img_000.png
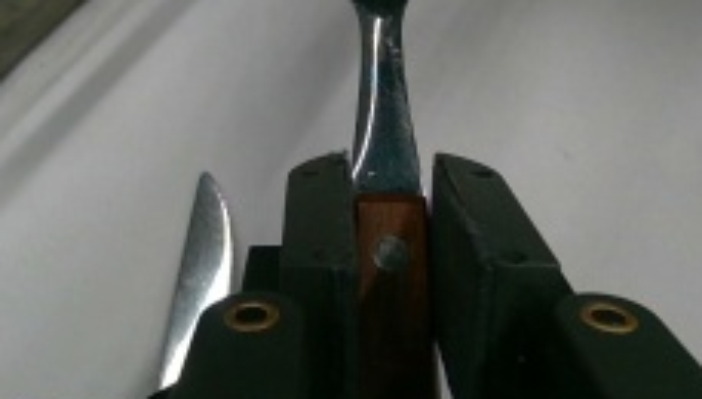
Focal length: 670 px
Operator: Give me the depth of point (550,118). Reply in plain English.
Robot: That's 0.191 metres.
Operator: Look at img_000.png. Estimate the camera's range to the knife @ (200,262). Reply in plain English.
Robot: Its depth is about 0.166 metres.
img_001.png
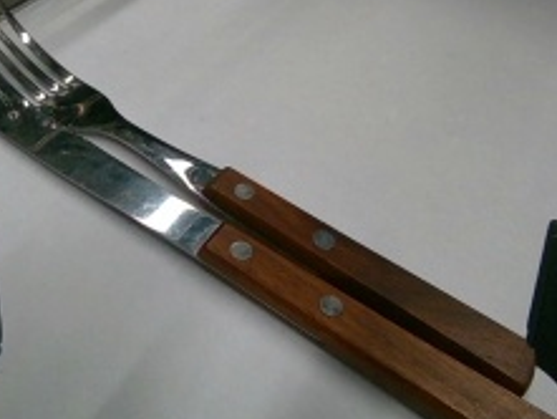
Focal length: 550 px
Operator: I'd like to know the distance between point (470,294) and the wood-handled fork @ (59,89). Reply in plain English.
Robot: Estimated: 0.147 metres.
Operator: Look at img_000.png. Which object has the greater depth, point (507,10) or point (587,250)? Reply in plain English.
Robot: It would be point (507,10).
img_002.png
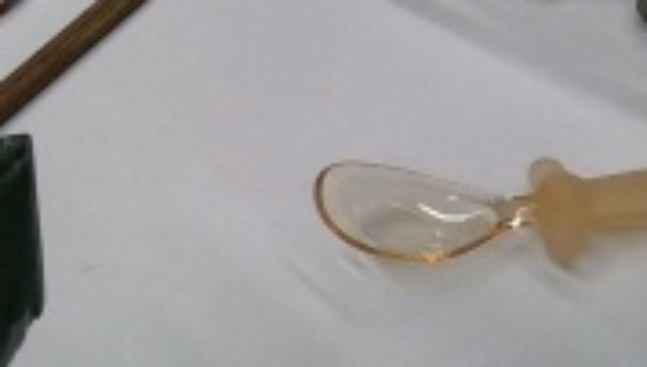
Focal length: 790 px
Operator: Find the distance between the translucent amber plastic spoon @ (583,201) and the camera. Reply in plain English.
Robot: I'd say 0.176 metres.
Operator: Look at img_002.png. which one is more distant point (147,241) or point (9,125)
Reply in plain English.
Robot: Point (9,125) is further.
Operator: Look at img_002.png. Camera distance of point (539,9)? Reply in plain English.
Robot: Roughly 0.235 metres from the viewpoint.
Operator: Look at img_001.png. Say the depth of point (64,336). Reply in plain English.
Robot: About 0.131 metres from the camera.
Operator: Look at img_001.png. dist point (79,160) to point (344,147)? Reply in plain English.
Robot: Around 0.091 metres, point to point.
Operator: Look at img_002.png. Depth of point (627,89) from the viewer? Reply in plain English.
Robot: Approximately 0.208 metres.
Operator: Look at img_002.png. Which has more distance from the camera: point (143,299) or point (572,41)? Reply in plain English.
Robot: Point (572,41), I'd say.
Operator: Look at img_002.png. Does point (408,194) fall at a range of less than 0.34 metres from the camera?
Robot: Yes
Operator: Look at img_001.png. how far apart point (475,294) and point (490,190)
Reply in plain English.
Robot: roughly 0.046 metres
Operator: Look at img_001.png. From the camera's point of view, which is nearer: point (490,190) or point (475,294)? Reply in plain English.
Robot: Point (475,294) is closer to the camera.
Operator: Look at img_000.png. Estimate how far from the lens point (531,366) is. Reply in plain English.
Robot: Estimated at 0.077 metres.
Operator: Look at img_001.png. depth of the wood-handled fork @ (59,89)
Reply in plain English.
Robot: 0.180 metres, roughly.
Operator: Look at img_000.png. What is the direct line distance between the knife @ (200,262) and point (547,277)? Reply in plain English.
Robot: Estimated: 0.109 metres.
